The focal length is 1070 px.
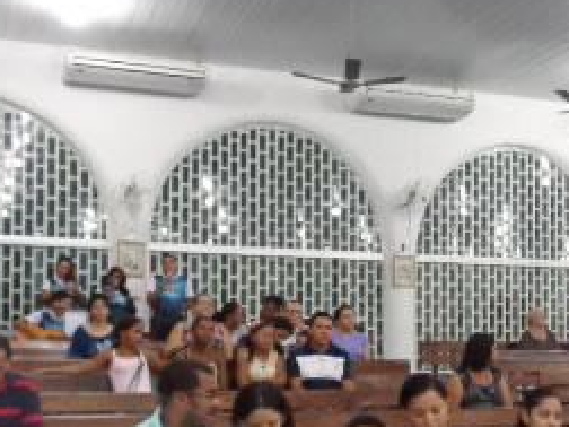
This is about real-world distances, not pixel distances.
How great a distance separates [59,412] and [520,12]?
5.25 m

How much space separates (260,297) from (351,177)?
1485mm

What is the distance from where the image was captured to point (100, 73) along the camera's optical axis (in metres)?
9.20

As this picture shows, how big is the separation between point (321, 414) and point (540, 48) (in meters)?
5.76

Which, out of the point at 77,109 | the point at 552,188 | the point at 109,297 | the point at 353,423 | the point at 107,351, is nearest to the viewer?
the point at 353,423

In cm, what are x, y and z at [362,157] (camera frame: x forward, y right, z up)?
(1032, 75, 54)

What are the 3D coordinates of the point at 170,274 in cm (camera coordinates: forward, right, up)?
(892, -93, -51)

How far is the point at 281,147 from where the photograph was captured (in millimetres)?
10189

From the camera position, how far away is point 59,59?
31.0 ft

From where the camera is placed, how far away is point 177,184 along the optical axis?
9817 millimetres

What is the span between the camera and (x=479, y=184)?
10.9 m

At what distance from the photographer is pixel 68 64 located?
360 inches

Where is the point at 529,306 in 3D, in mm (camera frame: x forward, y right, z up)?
(10896, 2540, -956)

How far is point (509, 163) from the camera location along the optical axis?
1090 centimetres

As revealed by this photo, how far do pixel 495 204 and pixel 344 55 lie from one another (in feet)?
8.28

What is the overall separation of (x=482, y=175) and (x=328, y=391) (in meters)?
6.43

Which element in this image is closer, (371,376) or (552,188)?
(371,376)

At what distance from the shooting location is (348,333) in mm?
7121

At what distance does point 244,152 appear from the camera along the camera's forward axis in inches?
396

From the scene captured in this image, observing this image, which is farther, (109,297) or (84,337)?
(109,297)

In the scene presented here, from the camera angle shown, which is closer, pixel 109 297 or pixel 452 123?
pixel 109 297

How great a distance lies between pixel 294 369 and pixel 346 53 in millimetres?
4752

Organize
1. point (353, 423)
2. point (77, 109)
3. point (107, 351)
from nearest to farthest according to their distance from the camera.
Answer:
point (353, 423)
point (107, 351)
point (77, 109)
